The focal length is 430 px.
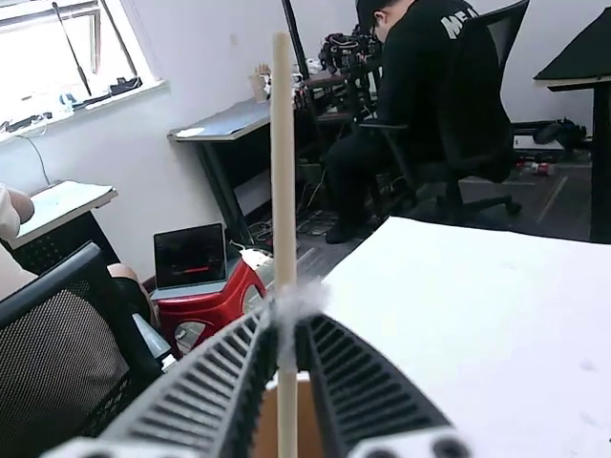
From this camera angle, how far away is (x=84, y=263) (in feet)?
1.835

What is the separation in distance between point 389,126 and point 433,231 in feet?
3.203

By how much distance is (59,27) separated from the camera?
1826 mm

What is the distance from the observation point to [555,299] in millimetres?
512

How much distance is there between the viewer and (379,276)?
0.615 m

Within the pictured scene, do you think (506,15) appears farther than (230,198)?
No

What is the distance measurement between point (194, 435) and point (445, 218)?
1.899 m

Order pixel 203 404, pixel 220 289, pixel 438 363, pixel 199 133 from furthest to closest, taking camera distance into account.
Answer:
pixel 199 133 > pixel 220 289 > pixel 438 363 > pixel 203 404

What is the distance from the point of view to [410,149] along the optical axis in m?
1.654

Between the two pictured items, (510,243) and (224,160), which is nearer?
(510,243)

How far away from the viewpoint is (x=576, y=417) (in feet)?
1.306

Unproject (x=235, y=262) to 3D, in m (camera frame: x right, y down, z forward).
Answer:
(-0.184, 0.113, 1.273)

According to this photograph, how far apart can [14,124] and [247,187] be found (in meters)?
1.059

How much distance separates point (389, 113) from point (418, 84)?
13.8 centimetres

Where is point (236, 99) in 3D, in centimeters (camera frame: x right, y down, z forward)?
(-33.5, -68.1, 235.7)

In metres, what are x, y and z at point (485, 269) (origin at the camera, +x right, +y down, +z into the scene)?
(0.250, 0.060, 0.579)

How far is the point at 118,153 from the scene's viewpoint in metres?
1.984

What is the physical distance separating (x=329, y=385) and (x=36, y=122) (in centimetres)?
202.9

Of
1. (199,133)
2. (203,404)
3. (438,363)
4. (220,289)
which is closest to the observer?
(203,404)

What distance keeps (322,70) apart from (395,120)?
0.740 m

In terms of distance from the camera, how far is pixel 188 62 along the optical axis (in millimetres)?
2147

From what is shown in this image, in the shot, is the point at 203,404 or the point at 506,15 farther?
the point at 506,15

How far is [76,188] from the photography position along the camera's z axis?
5.296 feet
